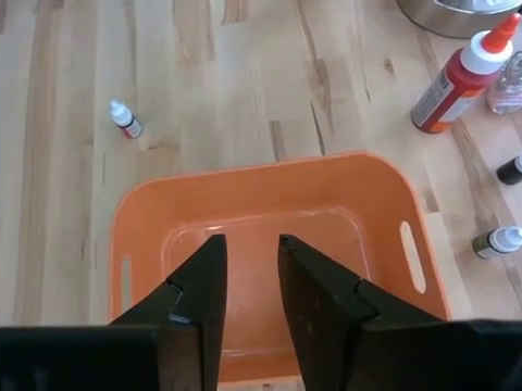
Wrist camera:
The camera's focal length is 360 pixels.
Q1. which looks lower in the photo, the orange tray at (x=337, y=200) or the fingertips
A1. the fingertips

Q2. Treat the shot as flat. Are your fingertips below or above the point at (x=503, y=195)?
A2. below

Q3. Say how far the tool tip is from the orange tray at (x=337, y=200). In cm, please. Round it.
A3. 20 cm

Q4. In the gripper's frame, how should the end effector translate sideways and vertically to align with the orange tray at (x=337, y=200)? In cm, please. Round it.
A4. 8 cm right, then 5 cm down

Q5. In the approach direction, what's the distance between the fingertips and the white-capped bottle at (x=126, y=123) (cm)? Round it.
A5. 24 cm

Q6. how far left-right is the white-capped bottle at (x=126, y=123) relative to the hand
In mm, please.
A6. 104 mm left

